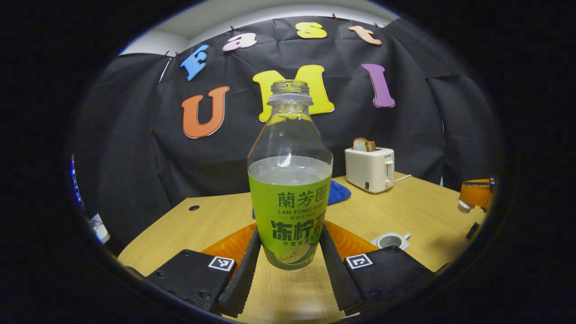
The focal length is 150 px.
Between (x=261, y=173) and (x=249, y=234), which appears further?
(x=249, y=234)

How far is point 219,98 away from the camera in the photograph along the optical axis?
1.874 feet

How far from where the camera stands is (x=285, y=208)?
0.08 metres

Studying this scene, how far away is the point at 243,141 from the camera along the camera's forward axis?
605mm

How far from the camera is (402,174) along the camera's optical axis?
0.52m

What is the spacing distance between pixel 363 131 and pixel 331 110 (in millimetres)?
197

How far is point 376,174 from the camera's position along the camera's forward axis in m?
0.39

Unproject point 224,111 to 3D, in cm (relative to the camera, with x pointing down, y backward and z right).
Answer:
(-28.5, -58.1, -29.7)

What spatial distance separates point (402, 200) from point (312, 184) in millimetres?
436

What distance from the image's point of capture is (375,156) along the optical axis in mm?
382

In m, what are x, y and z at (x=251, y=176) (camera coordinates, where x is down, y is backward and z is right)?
(0.008, -0.091, -0.024)

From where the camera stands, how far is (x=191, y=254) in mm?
60

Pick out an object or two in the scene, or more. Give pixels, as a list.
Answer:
- clear plastic water bottle (290,180)

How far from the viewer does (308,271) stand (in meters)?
0.18

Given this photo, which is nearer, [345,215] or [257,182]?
[257,182]

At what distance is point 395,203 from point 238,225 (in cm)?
46.7

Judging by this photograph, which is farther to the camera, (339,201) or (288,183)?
(339,201)

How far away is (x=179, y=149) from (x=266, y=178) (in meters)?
0.76
